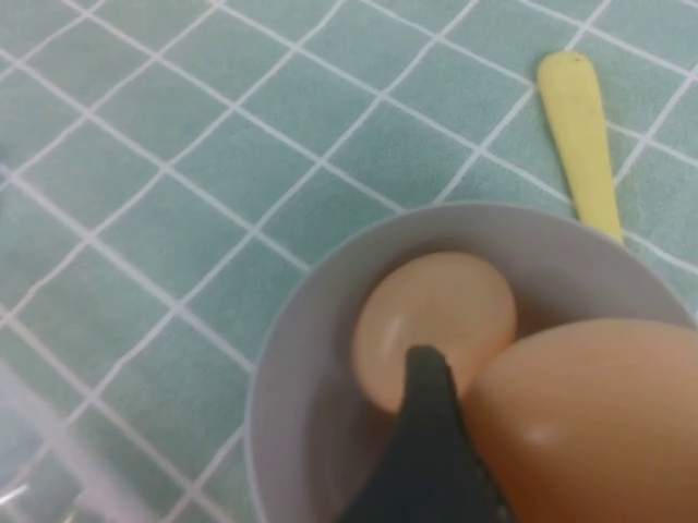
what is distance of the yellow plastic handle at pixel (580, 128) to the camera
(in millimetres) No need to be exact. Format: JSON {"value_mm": 264}
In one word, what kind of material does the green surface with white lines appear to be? Cloth
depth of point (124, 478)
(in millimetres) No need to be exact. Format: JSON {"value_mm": 224}
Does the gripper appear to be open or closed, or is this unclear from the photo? Unclear from this view
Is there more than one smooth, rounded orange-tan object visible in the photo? Yes, more than one smooth, rounded orange-tan object is visible.
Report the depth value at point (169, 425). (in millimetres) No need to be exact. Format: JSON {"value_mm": 231}
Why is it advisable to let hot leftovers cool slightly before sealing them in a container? Letting them cool slightly reduces the steam trapped inside, which would otherwise condense and make the food soggy.
